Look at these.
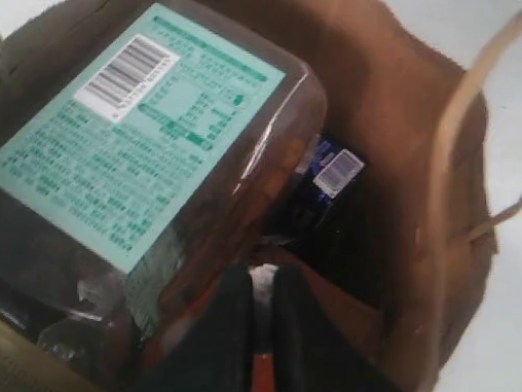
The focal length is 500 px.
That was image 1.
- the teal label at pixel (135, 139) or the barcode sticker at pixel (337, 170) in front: The teal label.
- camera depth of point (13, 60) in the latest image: 136 mm.
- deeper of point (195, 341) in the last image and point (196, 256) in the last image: Point (196, 256) in the last image.
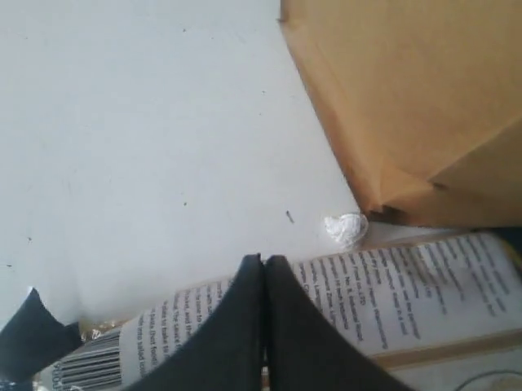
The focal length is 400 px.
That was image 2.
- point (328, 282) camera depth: 171 mm.
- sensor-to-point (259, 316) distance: 84 mm.
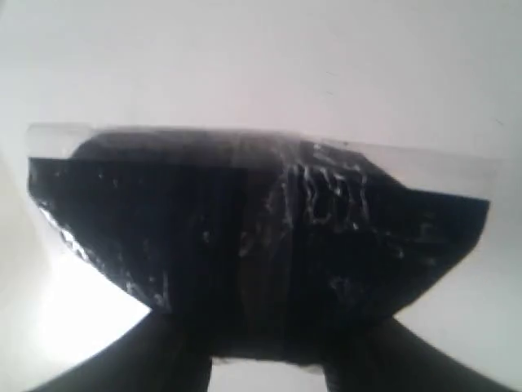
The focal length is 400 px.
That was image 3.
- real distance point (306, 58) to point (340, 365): 302 mm.
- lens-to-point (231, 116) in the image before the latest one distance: 235 mm.
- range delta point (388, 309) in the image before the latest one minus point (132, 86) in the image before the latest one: -81 mm.
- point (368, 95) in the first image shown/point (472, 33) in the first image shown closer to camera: Point (368, 95) in the first image shown.
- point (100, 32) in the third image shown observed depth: 497 mm.
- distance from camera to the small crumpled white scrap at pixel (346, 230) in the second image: 193 mm.
